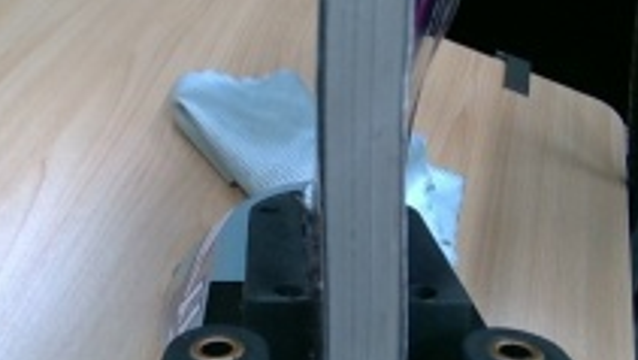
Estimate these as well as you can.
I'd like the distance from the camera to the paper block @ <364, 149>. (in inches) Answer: Roughly 2.8in.
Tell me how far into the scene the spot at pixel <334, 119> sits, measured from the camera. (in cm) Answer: Roughly 7.1cm from the viewpoint.
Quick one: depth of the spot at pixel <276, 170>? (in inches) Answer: Depth: 15.3in.
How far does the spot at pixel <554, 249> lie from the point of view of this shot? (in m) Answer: I'd say 0.434m.
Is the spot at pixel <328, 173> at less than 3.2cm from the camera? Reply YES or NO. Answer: NO
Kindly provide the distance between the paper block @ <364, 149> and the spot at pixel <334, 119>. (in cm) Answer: Approximately 0.5cm.
